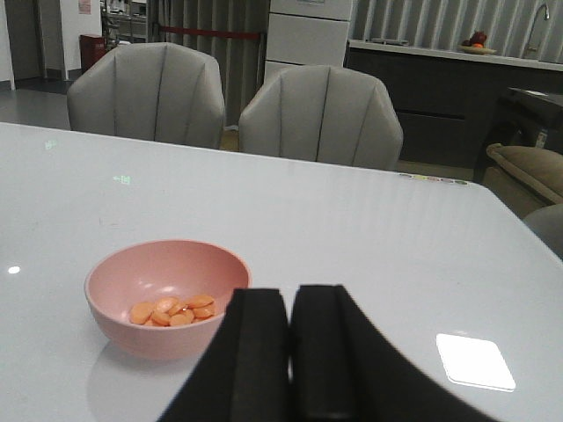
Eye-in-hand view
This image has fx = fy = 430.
<question>Of the surface at <324, 149> and the surface at <161, 310>, which sits deeper in the scene?</question>
<answer>surface at <324, 149></answer>
<question>Distance of the bowl at <163, 294> from the lens? (in centimetres)</question>
<answer>41.6</answer>
<question>Length of the straight line joining the bowl at <163, 294> and the surface at <357, 298>? (in centimetres)</question>
<answer>20.4</answer>
